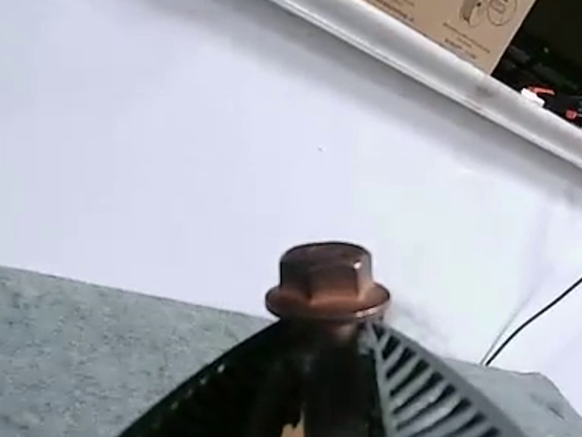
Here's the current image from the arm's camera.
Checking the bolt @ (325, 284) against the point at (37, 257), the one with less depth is the bolt @ (325, 284).
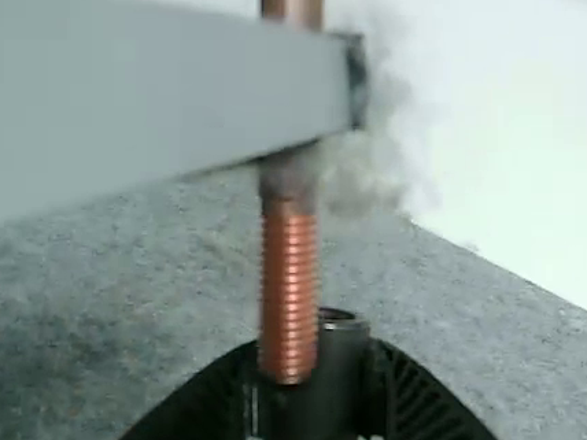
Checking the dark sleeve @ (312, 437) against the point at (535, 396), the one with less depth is the dark sleeve @ (312, 437).
